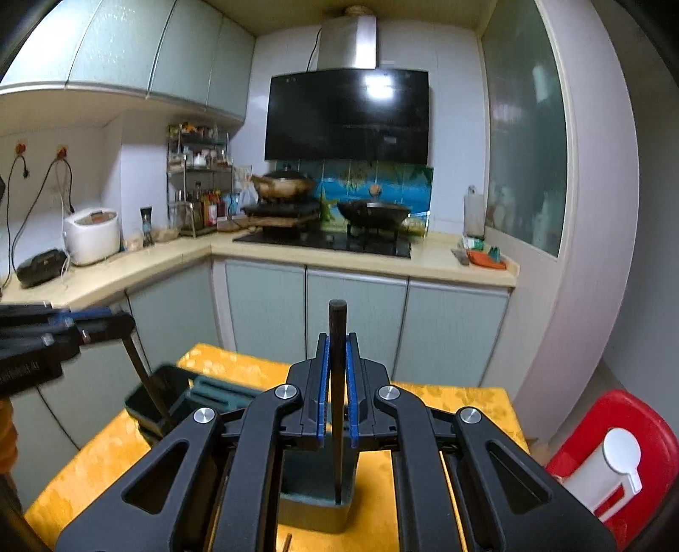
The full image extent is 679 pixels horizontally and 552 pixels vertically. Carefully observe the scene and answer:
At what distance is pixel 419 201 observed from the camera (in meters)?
1.276

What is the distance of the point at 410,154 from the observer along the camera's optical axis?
3.623ft

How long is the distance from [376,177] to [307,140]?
406 millimetres

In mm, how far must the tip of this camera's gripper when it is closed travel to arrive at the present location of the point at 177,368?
199

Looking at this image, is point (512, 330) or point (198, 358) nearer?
point (198, 358)

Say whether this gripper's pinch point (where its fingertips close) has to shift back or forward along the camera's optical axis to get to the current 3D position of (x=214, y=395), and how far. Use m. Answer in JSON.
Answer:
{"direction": "forward", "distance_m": 0.063}

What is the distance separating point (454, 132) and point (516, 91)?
47.9 centimetres

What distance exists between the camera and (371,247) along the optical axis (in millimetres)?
1025

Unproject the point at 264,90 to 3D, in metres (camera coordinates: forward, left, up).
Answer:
(1.256, 0.447, 1.159)

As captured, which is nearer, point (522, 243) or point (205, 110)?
point (522, 243)

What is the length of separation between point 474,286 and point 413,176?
713 millimetres

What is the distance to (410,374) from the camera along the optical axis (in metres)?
0.969

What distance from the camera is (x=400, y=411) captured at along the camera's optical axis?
0.069 m

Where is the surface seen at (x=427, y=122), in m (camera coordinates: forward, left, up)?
(1.029, -0.432, 0.740)

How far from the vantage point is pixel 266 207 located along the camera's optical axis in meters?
1.068

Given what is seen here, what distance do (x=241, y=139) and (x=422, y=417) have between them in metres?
1.718

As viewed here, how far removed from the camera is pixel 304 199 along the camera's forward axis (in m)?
1.176

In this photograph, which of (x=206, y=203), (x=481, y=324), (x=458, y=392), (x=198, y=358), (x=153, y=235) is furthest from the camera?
(x=206, y=203)

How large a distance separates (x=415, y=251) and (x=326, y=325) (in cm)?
46.0

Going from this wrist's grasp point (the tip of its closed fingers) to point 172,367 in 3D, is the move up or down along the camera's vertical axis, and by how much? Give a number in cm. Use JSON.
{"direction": "down", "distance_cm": 5.6}

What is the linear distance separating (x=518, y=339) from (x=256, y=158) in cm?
158.3

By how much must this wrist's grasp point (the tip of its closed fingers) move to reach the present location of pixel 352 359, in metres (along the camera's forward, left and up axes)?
(-0.031, -0.005, 0.005)

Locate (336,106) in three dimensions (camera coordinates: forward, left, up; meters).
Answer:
(1.097, 0.003, 0.856)

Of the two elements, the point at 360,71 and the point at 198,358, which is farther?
the point at 360,71

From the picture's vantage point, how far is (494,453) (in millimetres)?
51

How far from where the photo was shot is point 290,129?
46.75 inches

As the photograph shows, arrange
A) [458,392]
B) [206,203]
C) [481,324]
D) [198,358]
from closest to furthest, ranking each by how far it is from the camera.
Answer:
1. [458,392]
2. [198,358]
3. [481,324]
4. [206,203]
